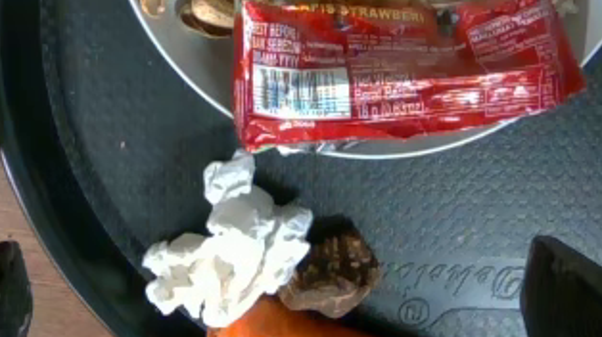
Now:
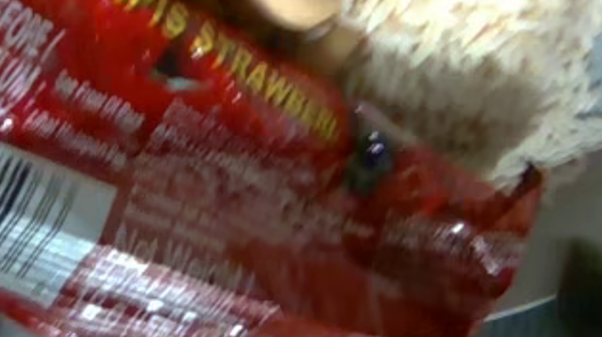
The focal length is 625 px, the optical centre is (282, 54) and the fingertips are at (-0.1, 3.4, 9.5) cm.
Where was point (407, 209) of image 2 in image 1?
[473, 26]
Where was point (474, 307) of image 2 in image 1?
[532, 43]
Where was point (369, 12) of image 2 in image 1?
out of view
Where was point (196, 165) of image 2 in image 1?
[371, 53]
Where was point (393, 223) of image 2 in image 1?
[471, 34]
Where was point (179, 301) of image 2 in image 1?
[393, 94]
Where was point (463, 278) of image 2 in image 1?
[519, 35]
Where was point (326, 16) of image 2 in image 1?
out of view
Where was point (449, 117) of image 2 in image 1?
out of view
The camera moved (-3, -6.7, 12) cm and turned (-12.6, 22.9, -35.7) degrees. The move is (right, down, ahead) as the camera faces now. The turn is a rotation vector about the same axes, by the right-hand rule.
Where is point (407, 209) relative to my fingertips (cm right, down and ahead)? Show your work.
Same point in image 1: (473, 26)
Lens distortion: small
With the camera's turn undone = (473, 26) rotated by (12.6, -22.9, 35.7) degrees = (256, -64)
Shift in y = -64 - 209 = -273 px
Pixels from centre = -64 - 54 = -118 px
Depth = (focal length × move down - pixels from centre × move ahead) / shift = (625 × (-6.7) - (-118) × 12) / (-273) = (-4187.5 - (-1416)) / (-273) = -2771.5 / (-273) = 10.2 cm
Right of the camera = (x - centre x) × depth / focal length = (407 - 282) × 10.2 / 625 = 2.0 cm
Down from the camera = (y - centre y) × depth / focal length = (209 - 54) × 10.2 / 625 = 2.5 cm
From the fingertips = (right, down, depth) - fingertips = (2.0, 2.5, 10.2) - (-0.1, 3.4, 9.5) = (2.1, -0.9, 0.7) cm
Would the fingertips close on that exact spot? maybe
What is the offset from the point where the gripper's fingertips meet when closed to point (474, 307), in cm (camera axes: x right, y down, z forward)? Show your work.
Same point in image 1: (532, 43)
Lens distortion: small
With the camera's turn undone = (532, 43) rotated by (12.6, -22.9, 35.7) degrees = (288, -18)
Shift in y = -18 - 307 = -325 px
Pixels from centre = -18 - 54 = -72 px
Depth = (focal length × move down - pixels from centre × move ahead) / shift = (625 × (-6.7) - (-72) × 12) / (-325) = (-4187.5 - (-864)) / (-325) = -3323.5 / (-325) = 10.2 cm
Right of the camera = (x - centre x) × depth / focal length = (474 - 282) × 10.2 / 625 = 3.1 cm
Down from the camera = (y - centre y) × depth / focal length = (307 - 54) × 10.2 / 625 = 4.1 cm
From the fingertips = (right, down, depth) - fingertips = (3.1, 4.1, 10.2) - (-0.1, 3.4, 9.5) = (3.2, 0.7, 0.7) cm
Would the fingertips close on that exact spot? maybe
